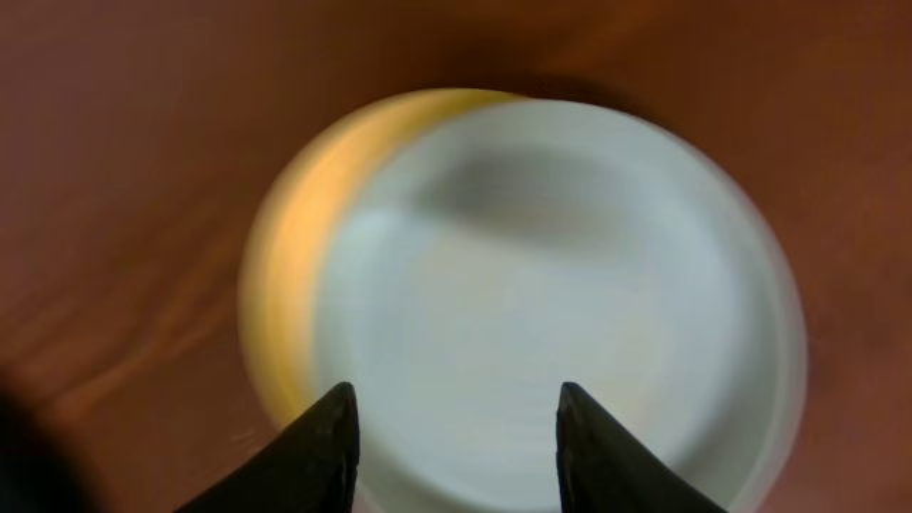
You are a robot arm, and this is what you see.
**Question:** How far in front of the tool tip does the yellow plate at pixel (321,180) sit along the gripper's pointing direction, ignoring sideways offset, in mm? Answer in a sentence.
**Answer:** Along where the gripper points, the separation between its tips and the yellow plate at pixel (321,180) is 151 millimeters.

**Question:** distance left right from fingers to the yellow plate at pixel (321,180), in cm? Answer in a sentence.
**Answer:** With respect to the gripper tips, the lateral displacement of the yellow plate at pixel (321,180) is 6.5 centimeters left.

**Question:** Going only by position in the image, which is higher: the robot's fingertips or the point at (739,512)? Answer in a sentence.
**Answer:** In the image, the robot's fingertips appear higher than the point at (739,512).

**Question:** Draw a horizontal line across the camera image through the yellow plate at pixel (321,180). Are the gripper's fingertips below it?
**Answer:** Yes.

